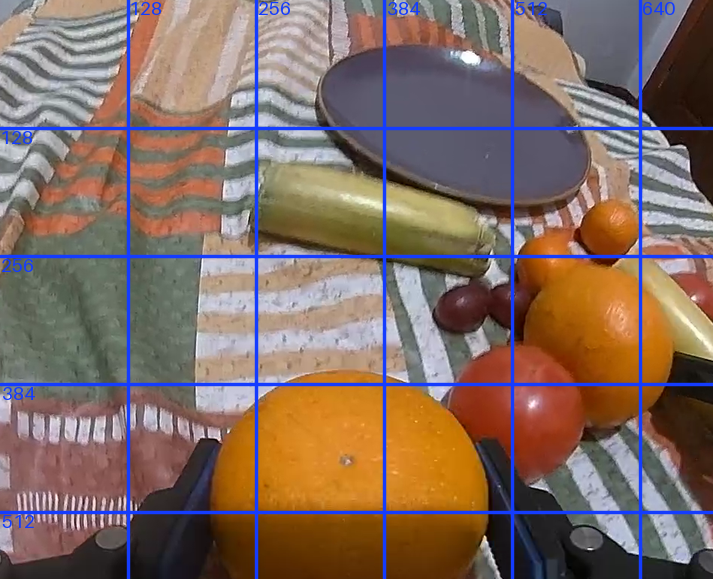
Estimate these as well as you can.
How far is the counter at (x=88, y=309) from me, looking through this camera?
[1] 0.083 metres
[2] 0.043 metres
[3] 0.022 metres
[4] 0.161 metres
4
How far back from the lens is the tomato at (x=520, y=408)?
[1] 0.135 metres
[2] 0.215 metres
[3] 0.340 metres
1
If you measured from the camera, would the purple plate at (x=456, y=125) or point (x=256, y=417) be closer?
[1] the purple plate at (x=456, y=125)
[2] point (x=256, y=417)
2
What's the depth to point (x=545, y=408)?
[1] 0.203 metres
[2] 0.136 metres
2
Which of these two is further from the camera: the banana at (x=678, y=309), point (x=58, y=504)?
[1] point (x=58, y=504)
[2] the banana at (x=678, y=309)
2
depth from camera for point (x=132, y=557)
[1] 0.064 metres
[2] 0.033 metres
1
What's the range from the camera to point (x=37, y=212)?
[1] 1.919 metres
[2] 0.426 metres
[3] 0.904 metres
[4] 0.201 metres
4
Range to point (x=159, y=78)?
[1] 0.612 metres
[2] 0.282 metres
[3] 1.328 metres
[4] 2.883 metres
2
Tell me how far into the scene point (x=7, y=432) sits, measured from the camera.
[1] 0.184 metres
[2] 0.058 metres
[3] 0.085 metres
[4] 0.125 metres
4
